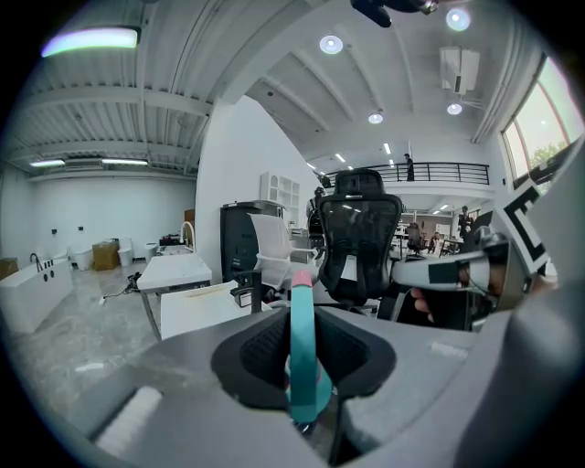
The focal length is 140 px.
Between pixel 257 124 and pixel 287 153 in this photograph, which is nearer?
pixel 257 124

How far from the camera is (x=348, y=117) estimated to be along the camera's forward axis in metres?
4.21

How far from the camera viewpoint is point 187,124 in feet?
5.55

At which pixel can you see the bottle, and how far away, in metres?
(301, 352), 0.078 metres

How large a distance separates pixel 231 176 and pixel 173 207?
8.945 feet

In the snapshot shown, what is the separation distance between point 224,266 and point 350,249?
134.7 centimetres

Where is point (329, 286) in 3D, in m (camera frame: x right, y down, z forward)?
(0.232, 0.343, 0.890)

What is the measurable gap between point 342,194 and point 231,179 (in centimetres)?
197.3

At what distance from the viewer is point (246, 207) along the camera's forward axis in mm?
1243

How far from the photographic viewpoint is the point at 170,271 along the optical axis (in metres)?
0.73

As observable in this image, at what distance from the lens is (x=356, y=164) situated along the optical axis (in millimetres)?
5847

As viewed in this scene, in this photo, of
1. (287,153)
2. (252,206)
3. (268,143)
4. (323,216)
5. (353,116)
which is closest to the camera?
(323,216)

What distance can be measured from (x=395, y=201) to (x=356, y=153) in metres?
6.54

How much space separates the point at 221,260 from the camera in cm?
147.7

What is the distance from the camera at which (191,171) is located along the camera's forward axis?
130.03 inches

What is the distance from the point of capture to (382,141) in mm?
4333

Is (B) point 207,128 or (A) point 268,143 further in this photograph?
(A) point 268,143

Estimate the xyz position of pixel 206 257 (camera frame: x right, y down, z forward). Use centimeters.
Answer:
(-100.4, 24.0, 138.9)
